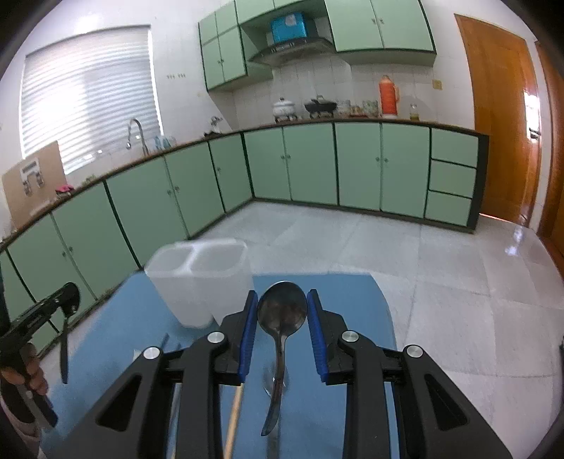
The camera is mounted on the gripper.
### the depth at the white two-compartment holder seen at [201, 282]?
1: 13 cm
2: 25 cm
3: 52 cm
2

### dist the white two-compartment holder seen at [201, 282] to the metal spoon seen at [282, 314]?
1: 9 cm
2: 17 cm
2

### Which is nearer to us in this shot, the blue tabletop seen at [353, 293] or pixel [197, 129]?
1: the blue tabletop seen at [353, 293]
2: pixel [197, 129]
1

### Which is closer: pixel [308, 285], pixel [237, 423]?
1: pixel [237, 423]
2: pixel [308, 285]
1

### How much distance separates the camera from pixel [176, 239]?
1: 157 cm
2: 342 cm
1

